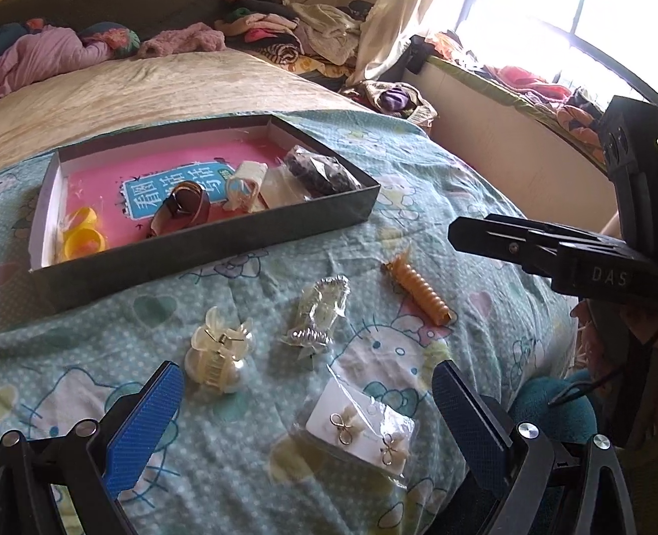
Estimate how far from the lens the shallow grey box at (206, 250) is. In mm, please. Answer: Approx. 203 millimeters.
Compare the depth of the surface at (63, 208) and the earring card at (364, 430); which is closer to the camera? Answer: The earring card at (364, 430).
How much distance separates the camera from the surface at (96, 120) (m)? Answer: Approx. 0.383 meters.
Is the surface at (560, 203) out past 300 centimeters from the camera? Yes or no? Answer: No.
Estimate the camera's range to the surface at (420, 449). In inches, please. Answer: Approx. 6.4 inches.
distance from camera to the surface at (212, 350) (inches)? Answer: Approx. 6.0 inches.
